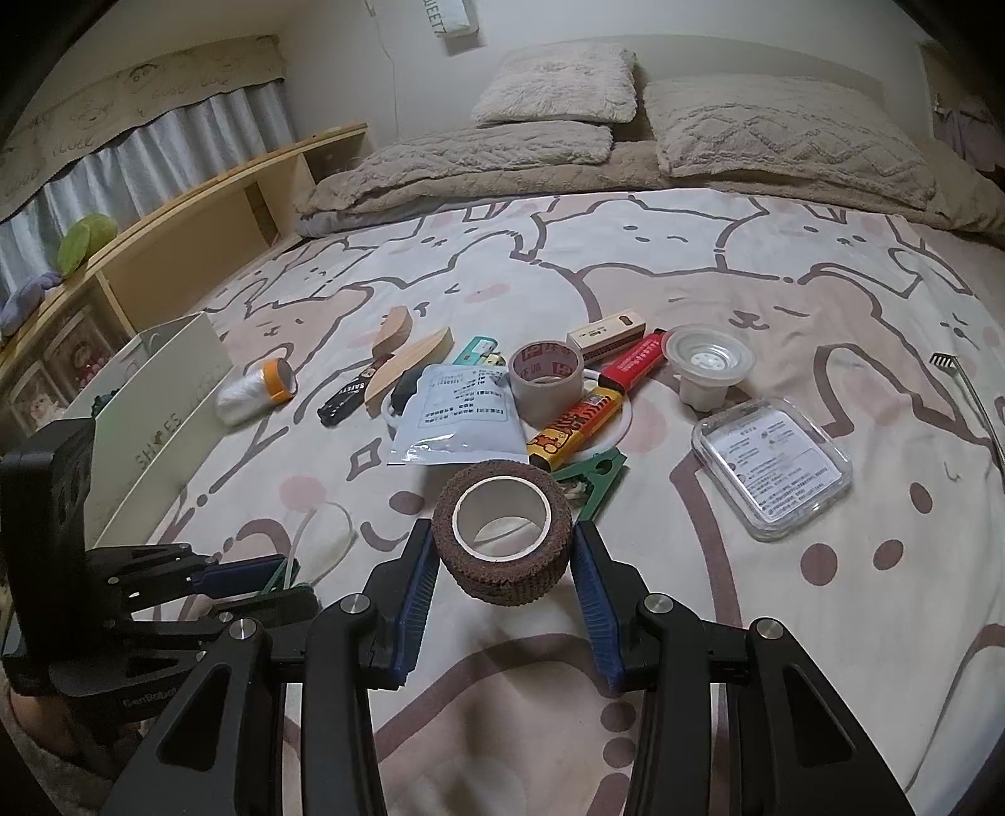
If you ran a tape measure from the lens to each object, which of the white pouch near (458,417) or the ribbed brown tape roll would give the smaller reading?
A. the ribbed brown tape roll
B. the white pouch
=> A
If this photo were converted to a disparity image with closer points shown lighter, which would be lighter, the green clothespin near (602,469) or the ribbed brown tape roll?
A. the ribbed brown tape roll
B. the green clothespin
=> A
